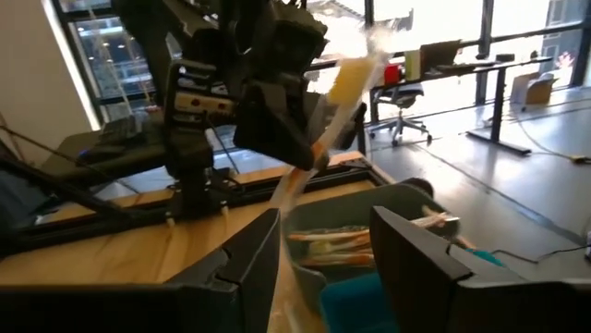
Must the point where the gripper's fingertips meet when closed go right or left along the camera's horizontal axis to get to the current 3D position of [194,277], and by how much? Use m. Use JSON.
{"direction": "left", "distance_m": 0.032}

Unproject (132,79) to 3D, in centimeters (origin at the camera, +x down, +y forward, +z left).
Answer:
(-93.8, 321.0, 182.8)

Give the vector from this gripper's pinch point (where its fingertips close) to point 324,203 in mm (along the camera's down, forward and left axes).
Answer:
(36, 323, -23)

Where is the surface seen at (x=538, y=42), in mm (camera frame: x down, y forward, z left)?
(-1582, 3787, -3034)

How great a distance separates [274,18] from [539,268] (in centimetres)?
176.1

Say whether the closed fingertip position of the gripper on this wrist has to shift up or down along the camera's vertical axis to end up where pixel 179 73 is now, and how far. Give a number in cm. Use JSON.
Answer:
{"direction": "up", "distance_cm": 8.8}

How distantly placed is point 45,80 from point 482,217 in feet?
12.43

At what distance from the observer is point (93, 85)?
3.16 meters

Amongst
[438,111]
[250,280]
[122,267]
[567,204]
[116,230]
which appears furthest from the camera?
[438,111]

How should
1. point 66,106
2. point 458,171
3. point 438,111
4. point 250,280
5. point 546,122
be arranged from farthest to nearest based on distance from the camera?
point 438,111 → point 546,122 → point 66,106 → point 458,171 → point 250,280

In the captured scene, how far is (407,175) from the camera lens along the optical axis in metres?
2.50

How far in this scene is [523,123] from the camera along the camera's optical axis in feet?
10.60

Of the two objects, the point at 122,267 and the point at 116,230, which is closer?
the point at 122,267

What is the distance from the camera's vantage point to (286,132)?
21.6 cm

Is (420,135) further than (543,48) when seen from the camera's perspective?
No

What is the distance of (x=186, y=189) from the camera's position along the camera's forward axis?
595mm

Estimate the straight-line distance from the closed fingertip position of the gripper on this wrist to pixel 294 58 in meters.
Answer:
0.19

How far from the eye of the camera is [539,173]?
220.9cm

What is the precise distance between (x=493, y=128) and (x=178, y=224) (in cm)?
308.8

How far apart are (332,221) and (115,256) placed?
37.9 cm

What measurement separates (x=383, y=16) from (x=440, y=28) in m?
0.74

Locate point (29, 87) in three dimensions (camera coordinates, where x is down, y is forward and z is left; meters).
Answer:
(-0.721, 2.722, 2.507)

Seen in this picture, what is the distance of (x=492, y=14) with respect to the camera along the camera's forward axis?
3555 millimetres

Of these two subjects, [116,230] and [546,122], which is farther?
[546,122]

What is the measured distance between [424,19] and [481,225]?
8.670 ft

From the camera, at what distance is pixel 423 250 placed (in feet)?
0.23

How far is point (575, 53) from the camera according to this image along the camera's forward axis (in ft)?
12.89
